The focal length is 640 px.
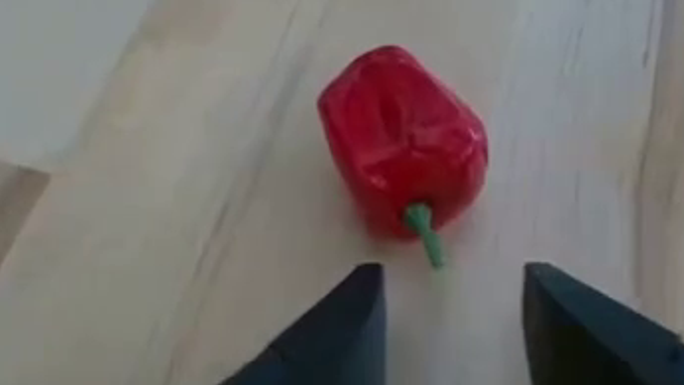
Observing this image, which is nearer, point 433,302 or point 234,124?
point 433,302

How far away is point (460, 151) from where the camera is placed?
0.366 feet

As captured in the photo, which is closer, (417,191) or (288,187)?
(417,191)

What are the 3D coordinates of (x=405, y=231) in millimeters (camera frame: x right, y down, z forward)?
(12, 7, 120)

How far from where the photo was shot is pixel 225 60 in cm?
15.0

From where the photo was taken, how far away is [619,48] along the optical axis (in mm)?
139

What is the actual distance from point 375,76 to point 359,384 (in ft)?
0.204

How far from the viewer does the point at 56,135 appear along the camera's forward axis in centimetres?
14.7

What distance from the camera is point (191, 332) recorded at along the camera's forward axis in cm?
12.4

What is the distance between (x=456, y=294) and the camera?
0.121 metres

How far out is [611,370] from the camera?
69 mm

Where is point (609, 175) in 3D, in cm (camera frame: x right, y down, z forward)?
(5.5, -0.3, 12.7)

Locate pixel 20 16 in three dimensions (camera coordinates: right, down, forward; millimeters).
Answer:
(-78, -43, 163)

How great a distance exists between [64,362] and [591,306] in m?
0.095

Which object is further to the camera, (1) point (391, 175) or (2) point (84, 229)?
(2) point (84, 229)

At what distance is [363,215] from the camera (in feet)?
0.426

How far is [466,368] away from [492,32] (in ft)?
0.248

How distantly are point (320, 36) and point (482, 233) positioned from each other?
0.197ft

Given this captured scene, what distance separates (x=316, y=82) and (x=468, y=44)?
36mm

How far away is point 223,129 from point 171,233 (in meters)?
0.025

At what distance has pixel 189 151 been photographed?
5.54 inches
